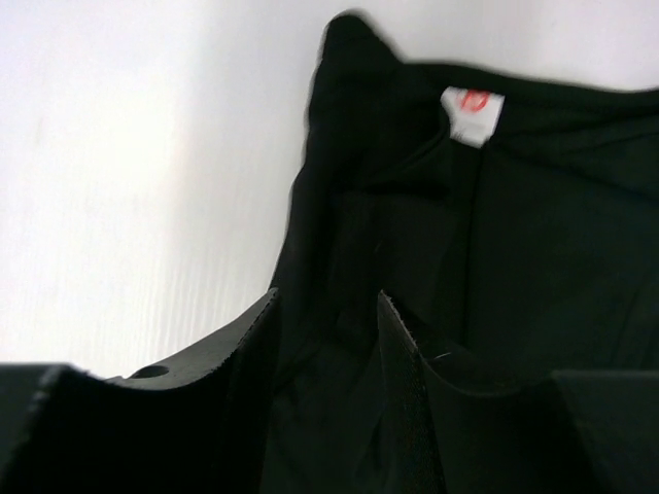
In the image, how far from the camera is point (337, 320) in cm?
21.1

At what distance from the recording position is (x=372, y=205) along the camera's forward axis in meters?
0.202

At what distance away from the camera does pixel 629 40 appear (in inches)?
7.77

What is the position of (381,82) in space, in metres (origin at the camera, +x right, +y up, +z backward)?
(0.024, 0.084, -0.201)

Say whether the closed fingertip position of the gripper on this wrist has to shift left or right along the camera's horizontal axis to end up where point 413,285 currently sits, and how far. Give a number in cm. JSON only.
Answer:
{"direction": "right", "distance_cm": 4.1}

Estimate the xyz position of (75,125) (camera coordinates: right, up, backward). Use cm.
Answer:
(-14.5, 7.0, -22.4)

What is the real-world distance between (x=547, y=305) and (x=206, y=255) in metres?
0.182

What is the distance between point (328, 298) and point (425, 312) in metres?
0.050

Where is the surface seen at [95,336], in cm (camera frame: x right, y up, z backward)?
(-14.0, -5.0, -23.3)

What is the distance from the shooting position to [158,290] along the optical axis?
228 mm

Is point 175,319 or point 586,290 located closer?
point 586,290

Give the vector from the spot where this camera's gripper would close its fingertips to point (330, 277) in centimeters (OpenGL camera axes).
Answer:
(-0.1, 0.3, -6.0)

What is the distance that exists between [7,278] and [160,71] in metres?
0.151

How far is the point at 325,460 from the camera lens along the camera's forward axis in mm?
214

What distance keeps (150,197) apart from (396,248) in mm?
139

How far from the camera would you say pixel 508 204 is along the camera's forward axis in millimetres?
203

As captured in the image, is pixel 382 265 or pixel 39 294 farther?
pixel 39 294

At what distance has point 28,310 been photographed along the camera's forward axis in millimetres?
236

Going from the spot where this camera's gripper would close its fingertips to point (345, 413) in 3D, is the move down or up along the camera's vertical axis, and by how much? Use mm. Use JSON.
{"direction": "down", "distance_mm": 70}

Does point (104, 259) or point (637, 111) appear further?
point (104, 259)

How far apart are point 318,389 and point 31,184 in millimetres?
201

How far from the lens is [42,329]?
23.6 centimetres

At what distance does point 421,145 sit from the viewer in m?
0.202

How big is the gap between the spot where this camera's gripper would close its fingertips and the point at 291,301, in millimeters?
65

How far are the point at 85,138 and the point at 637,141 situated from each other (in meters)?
0.290
